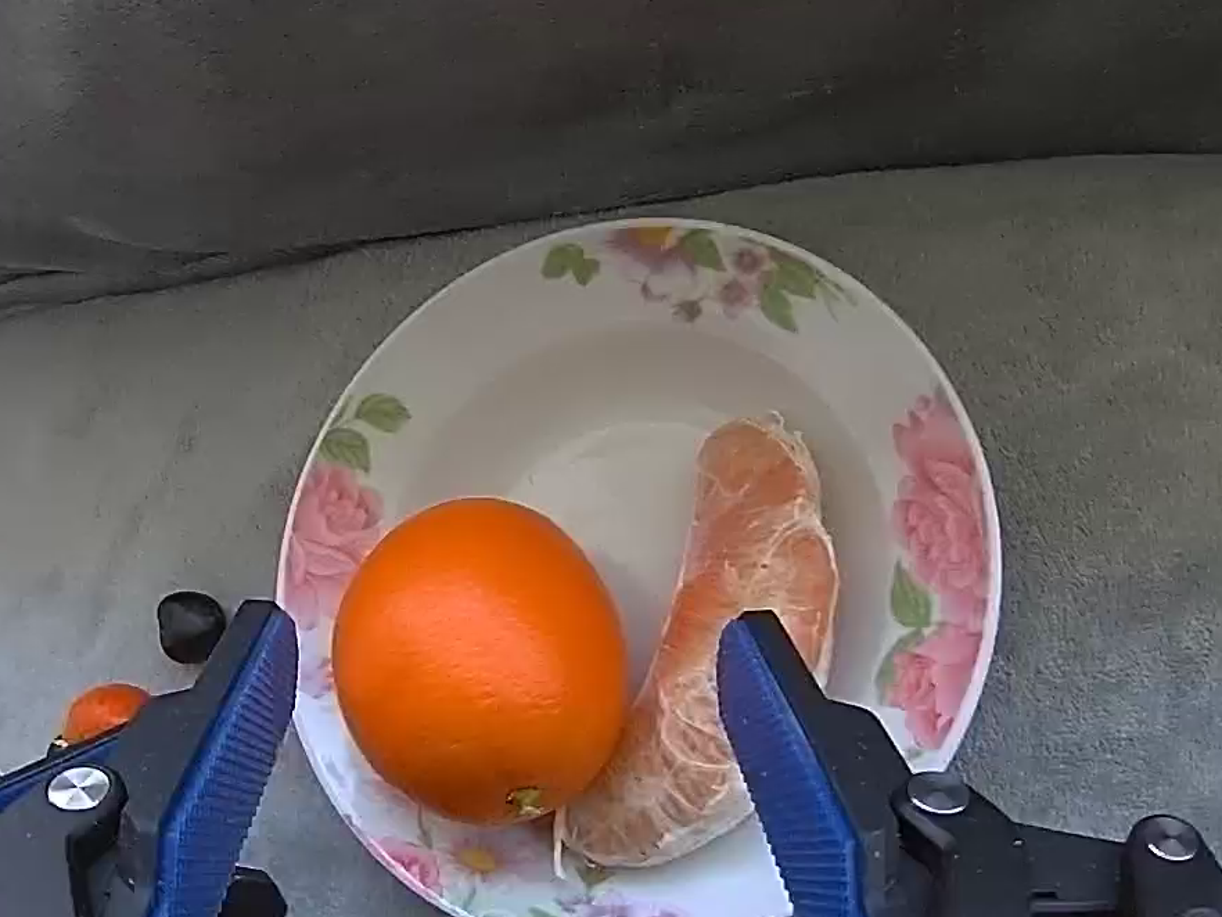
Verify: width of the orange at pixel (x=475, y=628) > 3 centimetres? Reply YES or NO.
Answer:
YES
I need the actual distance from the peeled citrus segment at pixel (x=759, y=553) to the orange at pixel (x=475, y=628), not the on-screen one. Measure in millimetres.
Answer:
~63 millimetres
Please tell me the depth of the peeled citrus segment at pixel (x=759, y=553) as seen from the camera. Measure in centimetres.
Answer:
~17.7 centimetres
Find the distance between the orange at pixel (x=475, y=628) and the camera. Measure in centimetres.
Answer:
~16.5 centimetres
